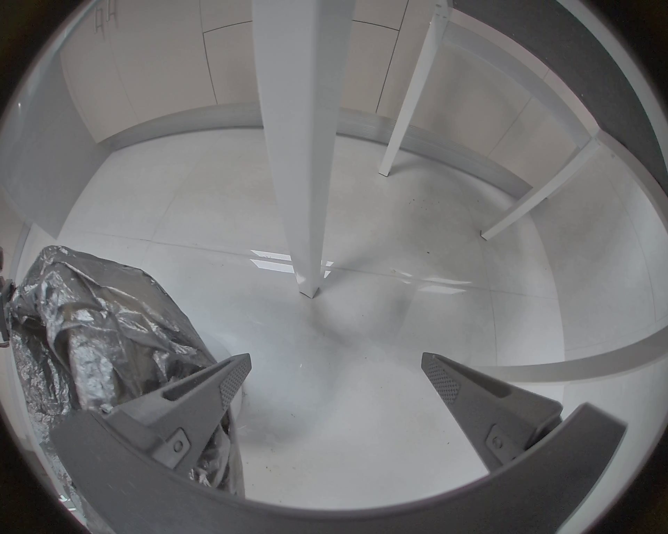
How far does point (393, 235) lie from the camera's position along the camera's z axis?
0.368 metres

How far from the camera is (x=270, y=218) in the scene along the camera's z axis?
1.134 feet

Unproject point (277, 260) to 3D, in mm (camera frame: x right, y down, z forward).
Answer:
(-102, -12, 314)

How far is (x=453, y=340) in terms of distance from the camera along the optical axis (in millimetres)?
300

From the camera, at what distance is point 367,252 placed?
0.344 metres

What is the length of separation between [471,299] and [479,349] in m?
0.111

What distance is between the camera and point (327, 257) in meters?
0.330

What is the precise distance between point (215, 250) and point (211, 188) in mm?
182

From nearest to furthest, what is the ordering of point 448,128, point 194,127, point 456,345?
point 456,345 < point 448,128 < point 194,127

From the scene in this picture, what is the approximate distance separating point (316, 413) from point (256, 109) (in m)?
0.756

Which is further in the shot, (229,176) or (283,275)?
(229,176)

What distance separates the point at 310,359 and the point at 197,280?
244 millimetres

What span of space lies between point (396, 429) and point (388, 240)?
354mm

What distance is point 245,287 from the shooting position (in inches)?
11.35

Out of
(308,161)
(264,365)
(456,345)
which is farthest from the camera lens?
(456,345)

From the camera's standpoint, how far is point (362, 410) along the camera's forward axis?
24.0 cm

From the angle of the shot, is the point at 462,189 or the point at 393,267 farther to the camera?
the point at 462,189

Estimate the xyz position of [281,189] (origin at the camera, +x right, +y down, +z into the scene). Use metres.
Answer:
(-0.031, -0.046, 0.098)

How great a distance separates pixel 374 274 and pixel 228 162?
474mm

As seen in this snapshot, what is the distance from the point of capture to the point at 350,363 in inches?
10.49

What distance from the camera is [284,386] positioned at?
240 millimetres

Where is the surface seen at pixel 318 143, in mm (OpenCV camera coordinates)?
(-7, -54, 68)
